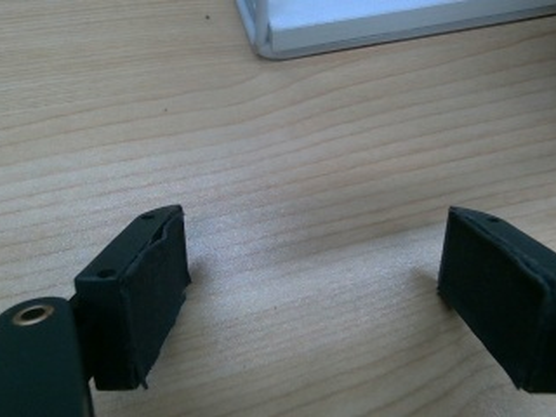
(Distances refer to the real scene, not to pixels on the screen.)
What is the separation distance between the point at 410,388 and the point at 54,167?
125 mm

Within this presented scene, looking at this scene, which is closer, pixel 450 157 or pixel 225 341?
pixel 225 341

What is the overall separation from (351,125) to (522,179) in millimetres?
58

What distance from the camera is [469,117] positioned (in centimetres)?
13.6

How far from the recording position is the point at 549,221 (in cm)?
11.5

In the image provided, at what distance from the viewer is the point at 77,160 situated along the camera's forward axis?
12.5 centimetres

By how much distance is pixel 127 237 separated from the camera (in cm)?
7.5

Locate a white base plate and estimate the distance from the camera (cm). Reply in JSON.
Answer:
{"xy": [393, 21], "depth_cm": 14.5}

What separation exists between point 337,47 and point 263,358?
11.9cm

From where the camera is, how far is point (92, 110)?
136mm

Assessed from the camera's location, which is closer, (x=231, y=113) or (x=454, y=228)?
(x=454, y=228)

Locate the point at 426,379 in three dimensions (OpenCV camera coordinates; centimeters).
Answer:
(3.7, 4.3, 9.4)

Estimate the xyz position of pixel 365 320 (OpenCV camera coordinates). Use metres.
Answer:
(0.023, 0.030, 0.101)

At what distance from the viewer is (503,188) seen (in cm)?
12.1

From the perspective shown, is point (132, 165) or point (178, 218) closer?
point (178, 218)

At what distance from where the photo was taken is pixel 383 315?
101 millimetres

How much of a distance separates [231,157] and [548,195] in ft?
0.34

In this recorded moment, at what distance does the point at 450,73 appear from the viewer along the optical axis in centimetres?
14.6
